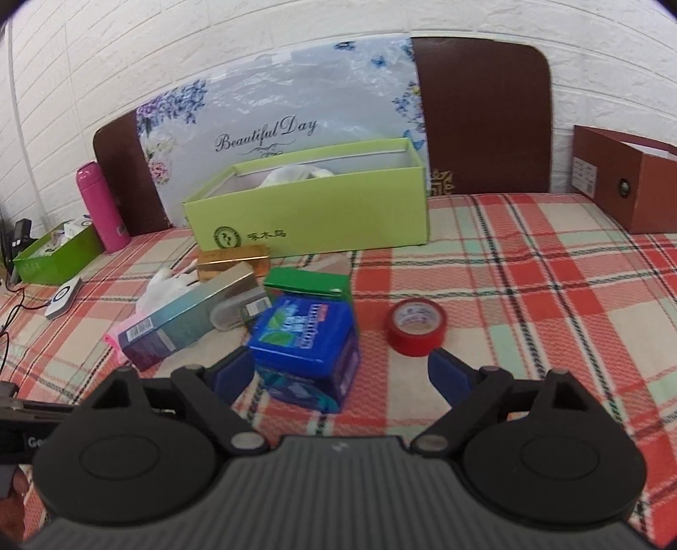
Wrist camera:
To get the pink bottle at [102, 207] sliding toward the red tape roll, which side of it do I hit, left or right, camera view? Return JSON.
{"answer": "left"}
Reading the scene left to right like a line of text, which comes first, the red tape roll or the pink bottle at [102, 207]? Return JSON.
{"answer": "the pink bottle"}
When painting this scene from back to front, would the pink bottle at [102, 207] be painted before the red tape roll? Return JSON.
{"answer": "yes"}
